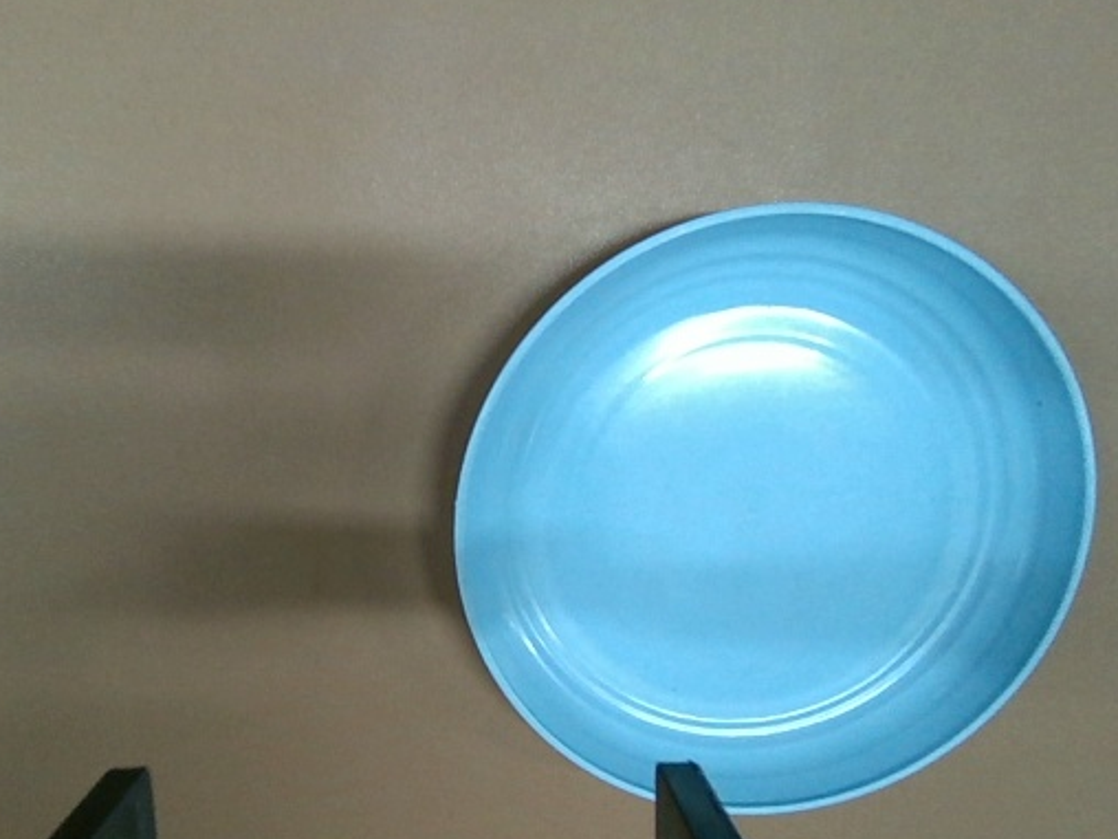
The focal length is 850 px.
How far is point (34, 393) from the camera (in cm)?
27.7
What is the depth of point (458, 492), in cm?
25.9
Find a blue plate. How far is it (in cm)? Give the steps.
Position in the image: (773, 529)
Opposite edges: (456, 508), (1092, 508)
Size in pixels = 1092 - 456 = 636 px
Actual size ≈ 19.5 cm
Depth = focal length · actual size / size in pixels = 850 · 19.5 / 636 = 26.1 cm
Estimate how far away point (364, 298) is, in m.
0.270
